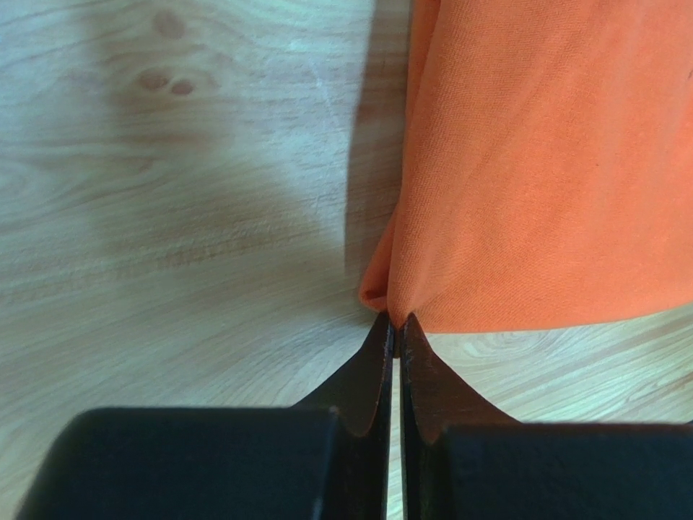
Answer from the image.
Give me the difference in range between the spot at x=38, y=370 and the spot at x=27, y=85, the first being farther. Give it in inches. 1.0 inches, approximately.
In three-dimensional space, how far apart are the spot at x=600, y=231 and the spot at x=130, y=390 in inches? The distance is about 6.1 inches.
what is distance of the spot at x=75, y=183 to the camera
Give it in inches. The spot at x=75, y=183 sits about 4.0 inches away.
